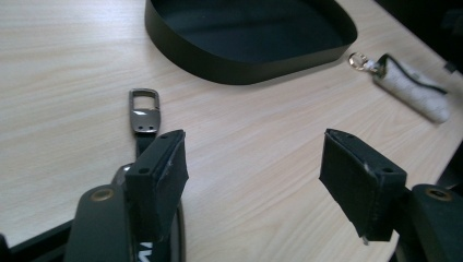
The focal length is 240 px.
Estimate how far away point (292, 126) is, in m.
0.224
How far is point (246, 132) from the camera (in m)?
0.200
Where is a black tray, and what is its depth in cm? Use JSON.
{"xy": [240, 42], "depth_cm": 26.4}
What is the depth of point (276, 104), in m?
0.233
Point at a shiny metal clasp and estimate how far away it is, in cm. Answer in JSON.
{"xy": [145, 117], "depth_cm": 16.6}
